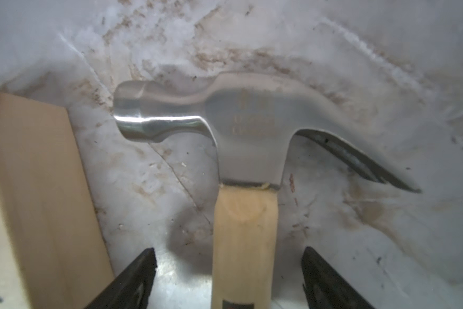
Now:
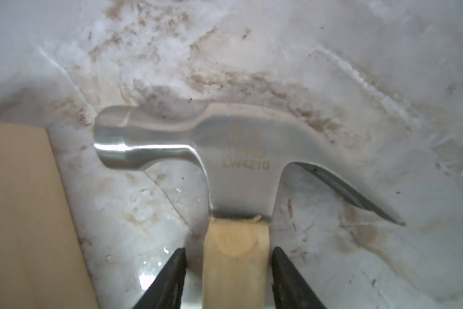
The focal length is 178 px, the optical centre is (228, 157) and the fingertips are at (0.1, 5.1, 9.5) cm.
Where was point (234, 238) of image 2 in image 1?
[243, 204]
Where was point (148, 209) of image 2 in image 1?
[156, 182]
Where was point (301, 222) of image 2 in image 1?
[303, 197]
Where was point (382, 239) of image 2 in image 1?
[389, 216]
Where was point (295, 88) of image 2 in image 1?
[298, 62]
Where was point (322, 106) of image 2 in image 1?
[326, 80]
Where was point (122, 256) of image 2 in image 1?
[133, 225]
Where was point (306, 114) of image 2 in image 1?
[312, 87]
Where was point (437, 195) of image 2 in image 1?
[453, 172]
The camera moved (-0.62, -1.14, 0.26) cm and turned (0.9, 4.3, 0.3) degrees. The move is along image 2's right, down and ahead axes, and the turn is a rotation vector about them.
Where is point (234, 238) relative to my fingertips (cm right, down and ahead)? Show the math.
Same point in image 1: (243, 204)
Lens distortion: small, but non-square pixels can throw off triangulation
Depth ≈ 7.2 cm
Right of the camera ≈ 0.2 cm
Down from the camera ≈ 3.1 cm
From the fingertips = (right, down, depth) − fingertips = (0.2, 3.1, 7.2) − (0.1, 5.1, 9.5) = (0.1, -2.0, -2.3) cm
Between the fingers? no
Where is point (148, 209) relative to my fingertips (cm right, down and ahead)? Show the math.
Same point in image 1: (156, 182)
Lens distortion: small
With the camera's turn undone = (156, 182) rotated by (-0.9, -4.3, -0.3) degrees = (140, 186)
Disparity in y = 186 − 209 = -23 px
Pixels from centre = 186 − 157 = 29 px
Depth = (focal length × move down − pixels from centre × move ahead) ÷ disparity = (178 × (-1.14) − 29 × 0.26) ÷ (-23) = (-202.92 − 7.54) ÷ (-23) = -210.46 ÷ (-23) = 9.2 cm
Right of the camera ≈ -4.2 cm
Down from the camera ≈ 2.5 cm
From the fingertips = (right, down, depth) − fingertips = (-4.2, 2.5, 9.2) − (0.1, 5.1, 9.5) = (-4.3, -2.6, -0.3) cm
Between the fingers? no
